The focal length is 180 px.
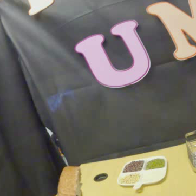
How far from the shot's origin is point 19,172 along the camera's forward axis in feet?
2.078

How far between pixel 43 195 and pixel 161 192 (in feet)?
1.859

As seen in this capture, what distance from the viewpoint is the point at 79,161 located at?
92.0 centimetres

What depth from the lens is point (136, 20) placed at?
0.752 metres

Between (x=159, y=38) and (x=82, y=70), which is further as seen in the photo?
(x=82, y=70)

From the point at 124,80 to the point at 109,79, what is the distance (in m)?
0.072

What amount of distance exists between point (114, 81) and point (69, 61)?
0.255 m

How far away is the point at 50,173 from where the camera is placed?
0.772 meters

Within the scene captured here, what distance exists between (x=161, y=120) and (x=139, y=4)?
2.092ft

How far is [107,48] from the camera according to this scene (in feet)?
2.696

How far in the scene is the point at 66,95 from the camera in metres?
0.899

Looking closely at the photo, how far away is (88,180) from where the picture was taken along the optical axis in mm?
609

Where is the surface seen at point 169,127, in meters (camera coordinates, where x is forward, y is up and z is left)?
(0.770, -0.142, -0.334)

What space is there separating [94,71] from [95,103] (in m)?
0.178

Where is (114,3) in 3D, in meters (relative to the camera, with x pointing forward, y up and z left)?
(0.769, 0.549, -0.102)

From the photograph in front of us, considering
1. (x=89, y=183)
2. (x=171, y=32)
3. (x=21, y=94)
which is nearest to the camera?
(x=89, y=183)

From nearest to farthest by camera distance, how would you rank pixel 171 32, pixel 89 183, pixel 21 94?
1. pixel 89 183
2. pixel 171 32
3. pixel 21 94

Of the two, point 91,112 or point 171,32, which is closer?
point 171,32

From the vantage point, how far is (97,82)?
0.849 m

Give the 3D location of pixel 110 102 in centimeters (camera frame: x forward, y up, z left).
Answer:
(84.2, -2.4, -6.1)

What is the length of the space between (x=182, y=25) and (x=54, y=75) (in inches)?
27.68

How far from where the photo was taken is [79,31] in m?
0.848
